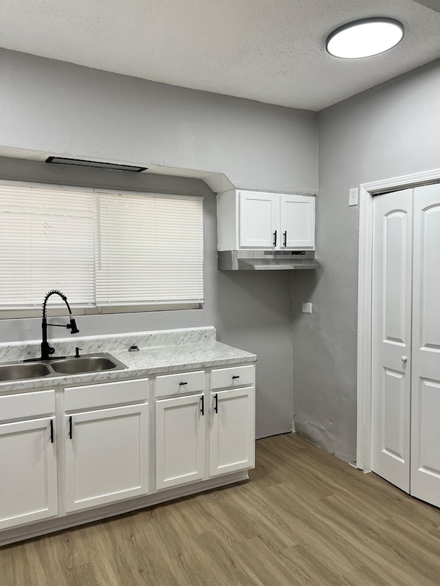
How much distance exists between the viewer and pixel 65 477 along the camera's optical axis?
2.53 meters

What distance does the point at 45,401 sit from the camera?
2.46 metres

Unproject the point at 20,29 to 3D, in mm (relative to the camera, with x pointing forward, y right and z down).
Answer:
(2338, -1029, -1357)

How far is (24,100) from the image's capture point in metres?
2.62

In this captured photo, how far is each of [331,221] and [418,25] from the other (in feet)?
4.82

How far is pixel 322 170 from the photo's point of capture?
362 cm

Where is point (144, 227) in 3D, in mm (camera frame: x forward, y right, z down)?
(3352, -561, -482)

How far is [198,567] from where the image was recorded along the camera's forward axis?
226 centimetres

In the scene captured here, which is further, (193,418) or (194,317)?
(194,317)

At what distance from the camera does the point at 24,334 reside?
297 centimetres

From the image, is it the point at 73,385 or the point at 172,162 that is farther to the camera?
the point at 172,162

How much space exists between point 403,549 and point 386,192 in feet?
7.08

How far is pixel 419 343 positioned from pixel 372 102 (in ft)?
5.50

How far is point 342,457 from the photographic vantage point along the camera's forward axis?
349 cm

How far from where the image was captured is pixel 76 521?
261cm

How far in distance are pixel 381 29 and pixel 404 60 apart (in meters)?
0.49

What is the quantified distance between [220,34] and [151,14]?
15.1 inches

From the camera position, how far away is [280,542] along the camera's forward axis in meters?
2.46

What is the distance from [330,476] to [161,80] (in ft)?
9.69

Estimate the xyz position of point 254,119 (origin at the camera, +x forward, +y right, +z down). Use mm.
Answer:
(3387, 254, -1293)
